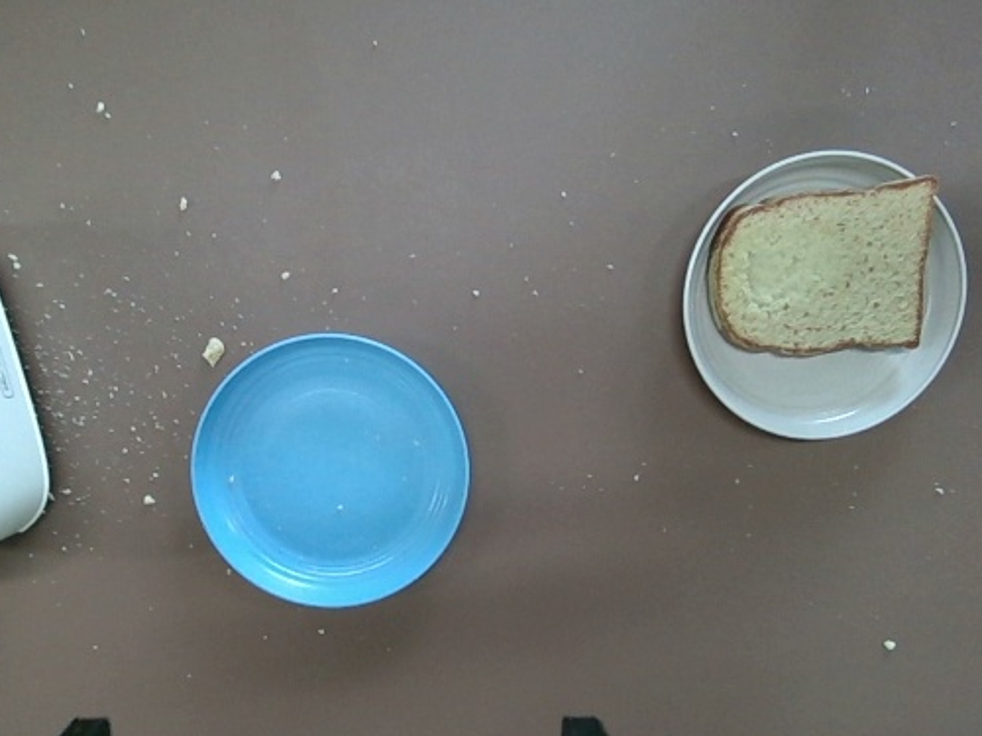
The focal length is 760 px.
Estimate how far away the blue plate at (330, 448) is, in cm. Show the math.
Physical size ≈ 19.7 cm
Edges: (193, 470), (468, 470)
Apparent size = 468 − 193 = 275 px
Distance = focal length × physical size / apparent size = 760 × 19.7 / 275 = 54.4 cm
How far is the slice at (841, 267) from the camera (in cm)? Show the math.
Physical size ≈ 14.2 cm
Edges: (709, 278), (924, 261)
Apparent size = √((924 − 709)² + (278 − 261)²) = 216 px
Distance = focal length × physical size / apparent size = 760 × 14.2 / 216 = 50.0 cm
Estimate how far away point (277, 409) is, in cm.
55.2
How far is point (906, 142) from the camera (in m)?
0.53
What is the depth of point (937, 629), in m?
0.58
